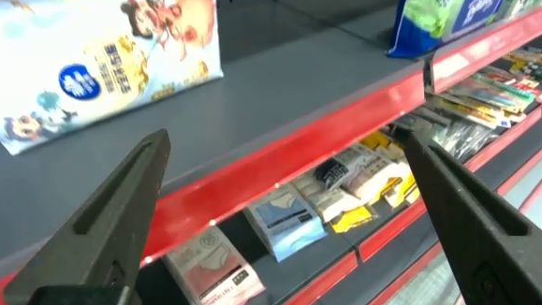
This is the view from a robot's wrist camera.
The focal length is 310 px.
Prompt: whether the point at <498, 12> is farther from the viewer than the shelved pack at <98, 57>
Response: Yes

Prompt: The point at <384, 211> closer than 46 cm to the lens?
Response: No

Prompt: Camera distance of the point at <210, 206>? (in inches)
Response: About 9.7 in

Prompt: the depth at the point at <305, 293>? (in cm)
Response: About 58.6 cm

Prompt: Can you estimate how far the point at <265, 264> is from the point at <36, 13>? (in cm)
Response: About 52.7 cm

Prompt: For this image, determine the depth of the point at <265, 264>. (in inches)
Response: About 23.8 in

